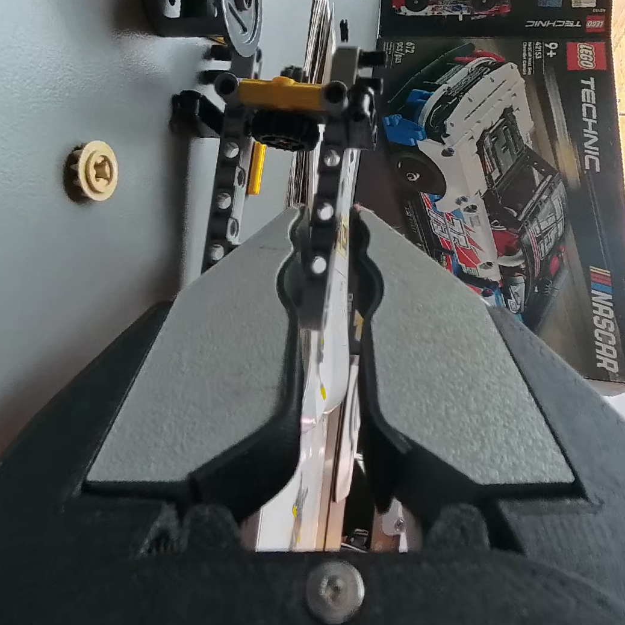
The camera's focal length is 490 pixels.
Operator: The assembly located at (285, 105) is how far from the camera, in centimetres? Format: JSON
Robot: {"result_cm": 13.6}
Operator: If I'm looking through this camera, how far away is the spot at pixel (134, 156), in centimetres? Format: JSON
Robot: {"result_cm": 11.9}
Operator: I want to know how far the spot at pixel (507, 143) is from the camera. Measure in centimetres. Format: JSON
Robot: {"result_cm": 48.3}
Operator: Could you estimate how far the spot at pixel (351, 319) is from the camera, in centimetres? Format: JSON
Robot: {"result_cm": 45.9}
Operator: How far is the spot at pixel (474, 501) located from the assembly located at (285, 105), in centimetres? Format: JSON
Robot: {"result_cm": 11.5}
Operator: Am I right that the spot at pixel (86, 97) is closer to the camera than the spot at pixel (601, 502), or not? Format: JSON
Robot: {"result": false}
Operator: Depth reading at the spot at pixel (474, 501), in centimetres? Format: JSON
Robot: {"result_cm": 6.6}
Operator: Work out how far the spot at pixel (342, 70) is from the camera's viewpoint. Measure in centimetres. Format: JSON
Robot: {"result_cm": 14.2}
